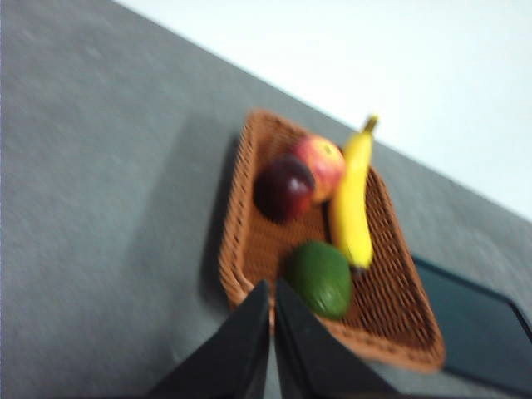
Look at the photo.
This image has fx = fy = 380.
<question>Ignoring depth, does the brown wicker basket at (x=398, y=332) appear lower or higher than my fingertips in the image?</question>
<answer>lower</answer>
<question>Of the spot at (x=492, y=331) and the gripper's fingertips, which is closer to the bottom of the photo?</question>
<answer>the spot at (x=492, y=331)</answer>
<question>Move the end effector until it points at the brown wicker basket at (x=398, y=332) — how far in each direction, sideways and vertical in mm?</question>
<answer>108 to the right, 151 down</answer>
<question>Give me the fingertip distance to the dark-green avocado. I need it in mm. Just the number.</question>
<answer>175</answer>
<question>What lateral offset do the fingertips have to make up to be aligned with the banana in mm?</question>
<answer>88 to the right</answer>
